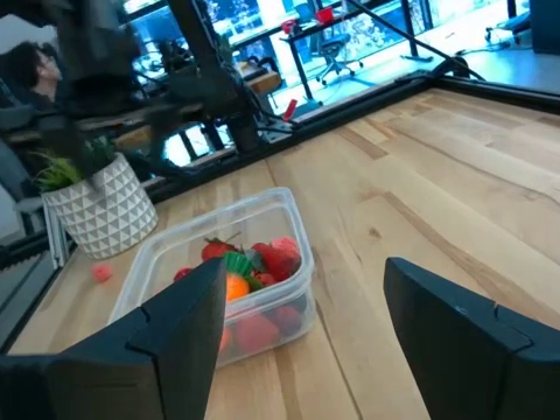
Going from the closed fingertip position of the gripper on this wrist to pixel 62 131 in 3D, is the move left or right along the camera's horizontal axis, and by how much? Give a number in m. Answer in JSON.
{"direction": "left", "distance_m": 0.195}

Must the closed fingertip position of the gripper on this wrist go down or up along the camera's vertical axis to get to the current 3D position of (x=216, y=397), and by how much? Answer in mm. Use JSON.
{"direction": "down", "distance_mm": 124}

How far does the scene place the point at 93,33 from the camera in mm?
318

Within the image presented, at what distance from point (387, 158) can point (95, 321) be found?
0.438 meters

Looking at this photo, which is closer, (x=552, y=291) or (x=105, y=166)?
(x=552, y=291)

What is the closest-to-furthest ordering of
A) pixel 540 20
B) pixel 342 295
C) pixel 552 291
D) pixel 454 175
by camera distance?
pixel 552 291, pixel 342 295, pixel 454 175, pixel 540 20

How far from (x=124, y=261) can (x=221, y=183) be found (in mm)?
227

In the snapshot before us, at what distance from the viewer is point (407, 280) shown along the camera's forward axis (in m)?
0.091

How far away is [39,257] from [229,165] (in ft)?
1.334

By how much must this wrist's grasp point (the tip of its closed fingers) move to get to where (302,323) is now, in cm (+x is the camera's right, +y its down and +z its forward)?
(0.8, 7.3, 19.4)

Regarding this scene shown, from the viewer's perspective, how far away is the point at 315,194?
0.525 metres

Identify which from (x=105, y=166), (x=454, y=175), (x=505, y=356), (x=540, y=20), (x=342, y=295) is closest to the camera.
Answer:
(x=505, y=356)

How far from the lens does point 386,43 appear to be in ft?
12.574

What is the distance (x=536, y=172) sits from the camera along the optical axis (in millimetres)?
380

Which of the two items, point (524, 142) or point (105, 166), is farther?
point (105, 166)

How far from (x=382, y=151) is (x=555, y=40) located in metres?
3.552

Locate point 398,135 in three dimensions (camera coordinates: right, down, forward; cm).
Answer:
(18.8, -11.8, 59.9)

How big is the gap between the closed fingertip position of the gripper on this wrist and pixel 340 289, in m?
0.241

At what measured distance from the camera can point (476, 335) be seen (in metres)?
0.067

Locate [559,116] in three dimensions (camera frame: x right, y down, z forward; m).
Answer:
(0.342, -0.115, 0.459)

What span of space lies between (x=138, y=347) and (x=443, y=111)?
0.654 m

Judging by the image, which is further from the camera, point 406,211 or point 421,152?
point 421,152

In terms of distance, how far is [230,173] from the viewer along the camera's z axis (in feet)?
2.405

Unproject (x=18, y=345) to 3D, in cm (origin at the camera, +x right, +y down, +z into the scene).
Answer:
(-32.2, 16.7, 45.8)

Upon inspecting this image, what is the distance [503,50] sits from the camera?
362.8 centimetres

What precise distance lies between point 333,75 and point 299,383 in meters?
3.819

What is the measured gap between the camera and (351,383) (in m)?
0.255
